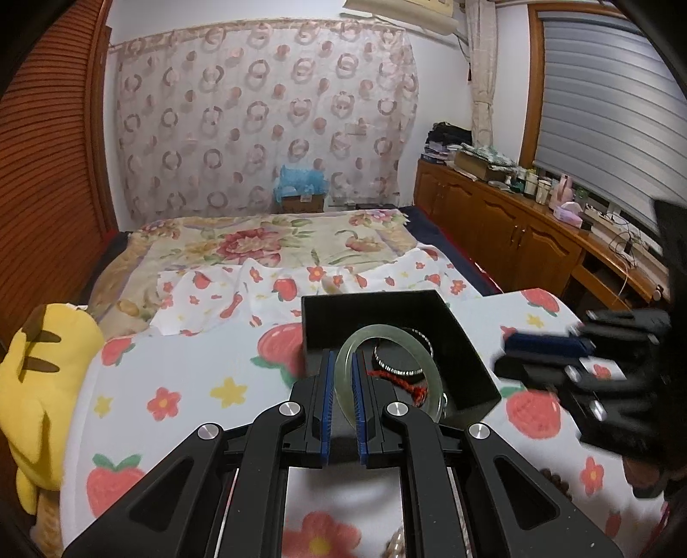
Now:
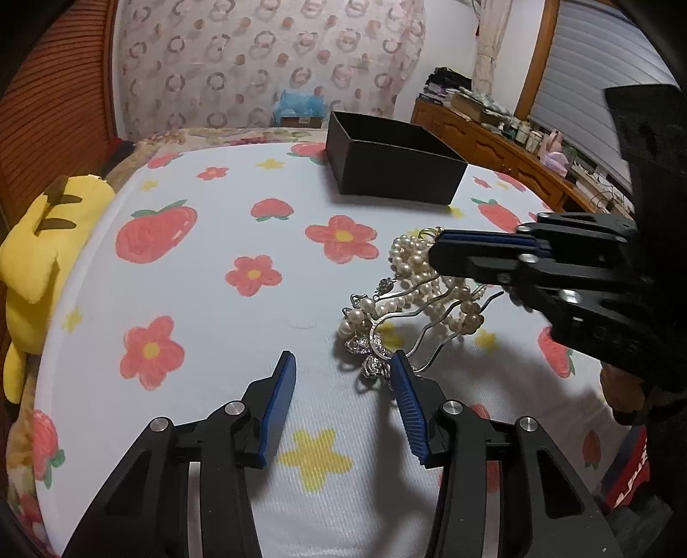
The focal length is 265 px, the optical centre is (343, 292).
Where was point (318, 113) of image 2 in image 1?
[320, 189]
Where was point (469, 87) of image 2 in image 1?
[470, 140]
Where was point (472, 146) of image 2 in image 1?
[480, 207]
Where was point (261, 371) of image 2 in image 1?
out of view
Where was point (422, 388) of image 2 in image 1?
on the gripper
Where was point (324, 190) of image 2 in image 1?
hidden
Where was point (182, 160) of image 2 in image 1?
[133, 358]
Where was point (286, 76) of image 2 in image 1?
[283, 150]
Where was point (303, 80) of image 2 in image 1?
[301, 153]
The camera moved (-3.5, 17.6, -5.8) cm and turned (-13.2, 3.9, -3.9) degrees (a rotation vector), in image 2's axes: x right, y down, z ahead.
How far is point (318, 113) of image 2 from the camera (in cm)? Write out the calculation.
Same point in image 1: (320, 189)
Lens distortion: too large to triangulate
Estimated depth: about 163.0 cm
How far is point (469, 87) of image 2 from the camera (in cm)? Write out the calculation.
Same point in image 1: (470, 140)
Lens distortion: too large to triangulate
Estimated depth: about 147.4 cm
